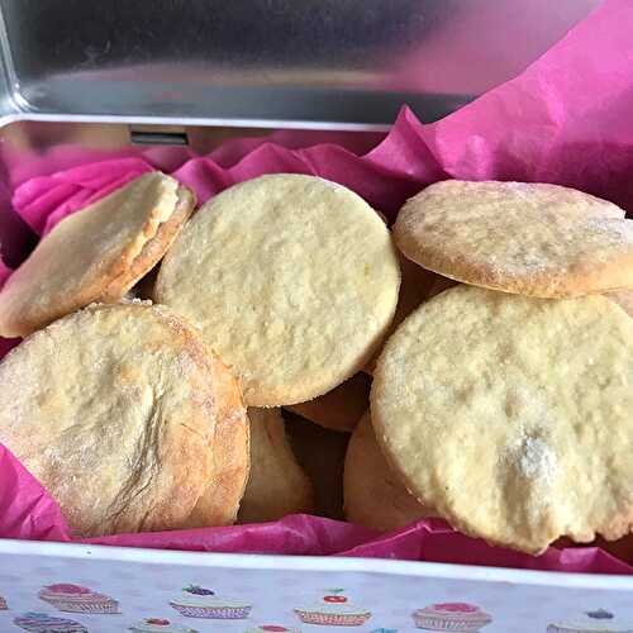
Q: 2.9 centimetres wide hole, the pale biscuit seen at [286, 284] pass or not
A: No
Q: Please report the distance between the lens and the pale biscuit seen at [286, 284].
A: 33.3 centimetres
